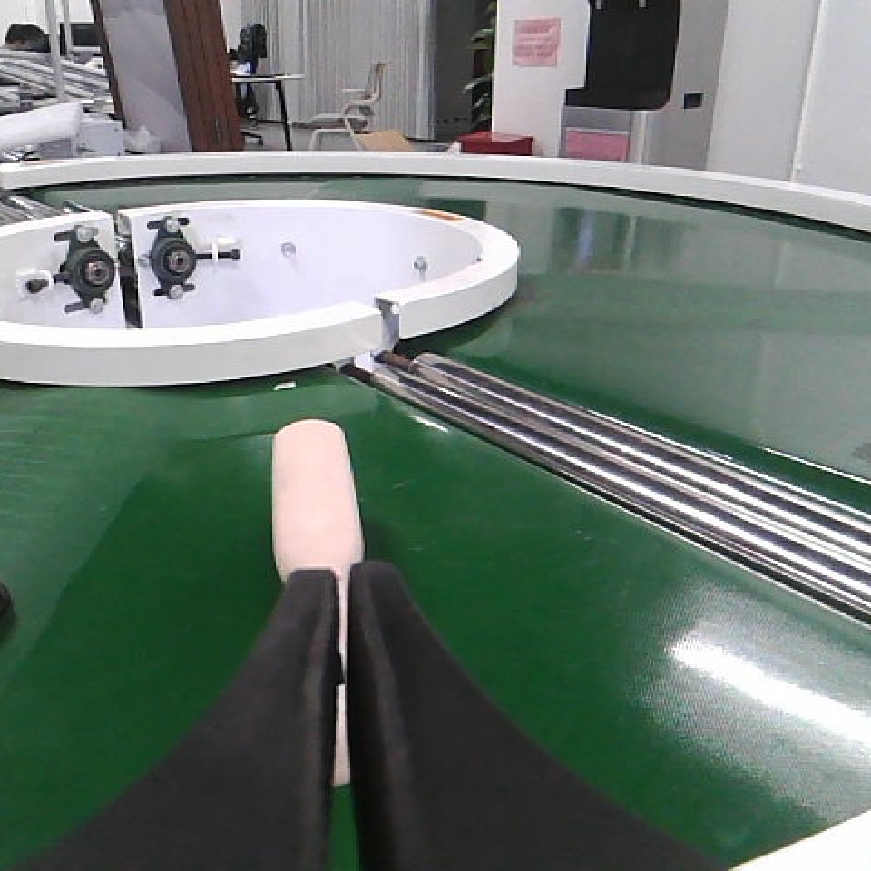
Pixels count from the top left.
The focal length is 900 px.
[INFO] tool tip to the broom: 28 cm.
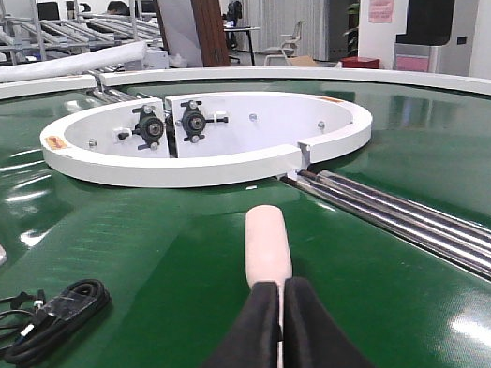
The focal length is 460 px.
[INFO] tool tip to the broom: 28 cm.
